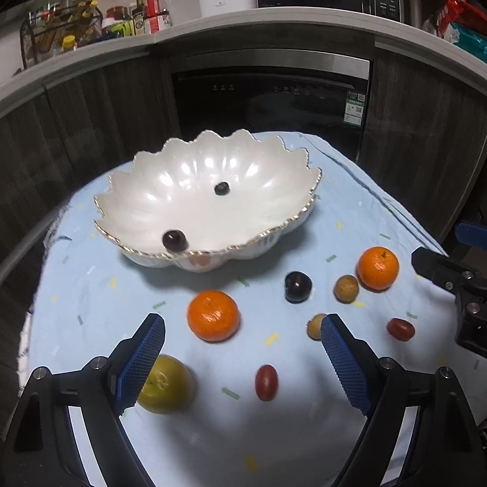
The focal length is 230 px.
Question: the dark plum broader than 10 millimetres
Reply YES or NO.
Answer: YES

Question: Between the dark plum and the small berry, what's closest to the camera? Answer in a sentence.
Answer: In this photo, of the dark plum and the small berry, the one closer to the camera is the dark plum.

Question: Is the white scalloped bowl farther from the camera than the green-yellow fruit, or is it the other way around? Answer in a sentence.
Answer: Looking at the white scalloped bowl and the green-yellow fruit, the one further back is the white scalloped bowl.

